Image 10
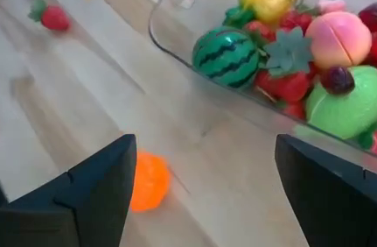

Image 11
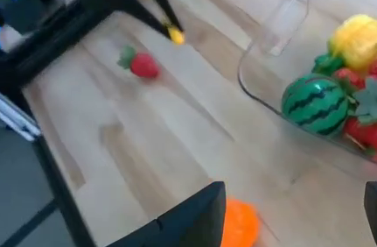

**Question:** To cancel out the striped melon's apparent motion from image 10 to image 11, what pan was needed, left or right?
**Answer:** Right

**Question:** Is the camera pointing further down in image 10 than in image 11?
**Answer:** Yes

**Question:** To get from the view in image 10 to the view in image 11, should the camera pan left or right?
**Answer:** Left

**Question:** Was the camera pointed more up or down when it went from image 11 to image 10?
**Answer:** Down

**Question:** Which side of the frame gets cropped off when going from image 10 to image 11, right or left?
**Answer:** Right

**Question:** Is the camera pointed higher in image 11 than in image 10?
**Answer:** Yes

